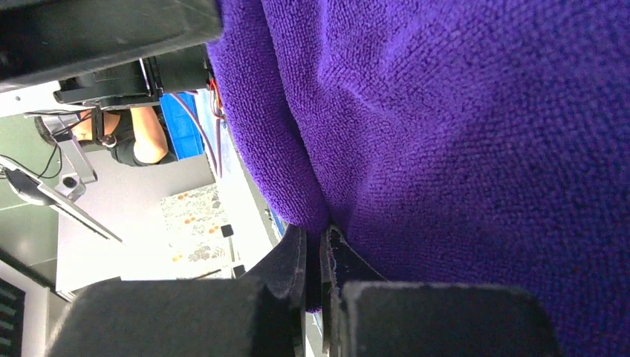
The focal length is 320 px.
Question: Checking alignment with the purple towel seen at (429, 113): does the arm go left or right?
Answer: right

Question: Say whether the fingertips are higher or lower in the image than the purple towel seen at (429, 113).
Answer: lower

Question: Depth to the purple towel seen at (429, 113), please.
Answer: around 7.8 centimeters

